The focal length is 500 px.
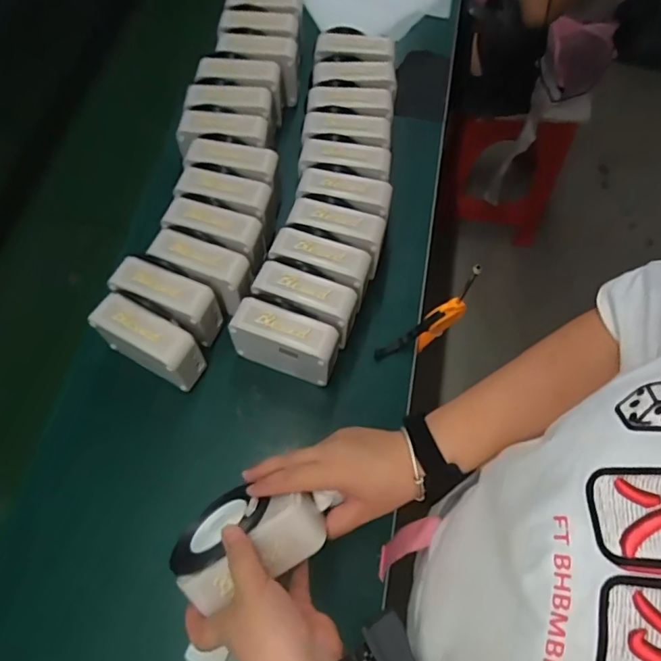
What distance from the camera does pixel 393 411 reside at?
0.658 metres

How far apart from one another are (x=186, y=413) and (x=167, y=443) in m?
0.053

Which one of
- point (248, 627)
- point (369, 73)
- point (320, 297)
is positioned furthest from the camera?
point (369, 73)

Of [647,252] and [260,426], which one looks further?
[647,252]

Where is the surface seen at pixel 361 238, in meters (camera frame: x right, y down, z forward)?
(0.039, -0.116, 0.629)

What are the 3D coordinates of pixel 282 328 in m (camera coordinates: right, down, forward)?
(-0.055, -0.002, 0.575)

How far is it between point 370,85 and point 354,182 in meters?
0.183

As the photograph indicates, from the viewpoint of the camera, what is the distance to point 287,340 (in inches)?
22.47

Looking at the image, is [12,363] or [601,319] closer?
[601,319]

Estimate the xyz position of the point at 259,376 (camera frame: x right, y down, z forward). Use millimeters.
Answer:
(-91, 60, 648)

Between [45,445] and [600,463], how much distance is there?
66.9 centimetres

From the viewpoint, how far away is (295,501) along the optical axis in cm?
42.8

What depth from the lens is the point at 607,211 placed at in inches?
62.53

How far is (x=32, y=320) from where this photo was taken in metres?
0.691

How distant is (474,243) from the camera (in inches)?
59.96

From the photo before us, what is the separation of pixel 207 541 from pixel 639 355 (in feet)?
1.219

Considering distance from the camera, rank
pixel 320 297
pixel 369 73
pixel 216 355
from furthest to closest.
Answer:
pixel 369 73 → pixel 216 355 → pixel 320 297

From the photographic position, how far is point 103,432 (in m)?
0.689

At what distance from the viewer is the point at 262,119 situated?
27.85 inches

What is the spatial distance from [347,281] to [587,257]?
1286mm

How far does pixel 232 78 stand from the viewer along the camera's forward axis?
739 millimetres

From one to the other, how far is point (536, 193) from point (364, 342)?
1.040 m

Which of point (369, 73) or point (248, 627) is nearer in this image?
point (248, 627)
